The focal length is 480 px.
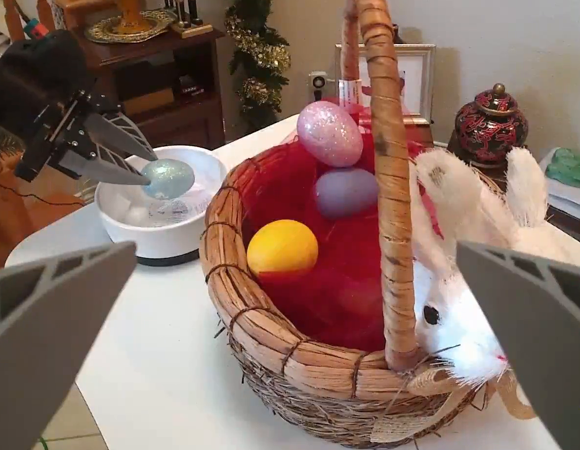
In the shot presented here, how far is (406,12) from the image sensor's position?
146.1 cm

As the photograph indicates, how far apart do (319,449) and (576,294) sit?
0.974ft

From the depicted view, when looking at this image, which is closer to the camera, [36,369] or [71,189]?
[36,369]

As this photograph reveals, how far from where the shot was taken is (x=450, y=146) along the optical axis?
1.48 metres

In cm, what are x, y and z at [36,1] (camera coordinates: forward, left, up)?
(122.9, 73.7, 61.9)

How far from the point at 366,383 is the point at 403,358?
0.088ft

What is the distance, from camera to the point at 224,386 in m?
0.38

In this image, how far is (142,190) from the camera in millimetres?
465

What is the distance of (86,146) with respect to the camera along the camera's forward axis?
411 millimetres

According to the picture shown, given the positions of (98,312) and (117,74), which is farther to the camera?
(117,74)

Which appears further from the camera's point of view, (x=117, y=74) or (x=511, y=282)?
(x=117, y=74)

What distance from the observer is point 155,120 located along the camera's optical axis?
48.30 inches

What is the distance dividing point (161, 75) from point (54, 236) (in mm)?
897

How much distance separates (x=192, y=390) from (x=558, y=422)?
334 mm

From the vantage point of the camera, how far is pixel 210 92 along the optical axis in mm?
1318

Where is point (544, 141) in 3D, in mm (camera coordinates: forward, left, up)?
(1487, -836, 252)

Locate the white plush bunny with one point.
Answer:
[458,324]

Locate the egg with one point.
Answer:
(167, 176)

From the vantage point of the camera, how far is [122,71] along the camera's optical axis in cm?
121.3
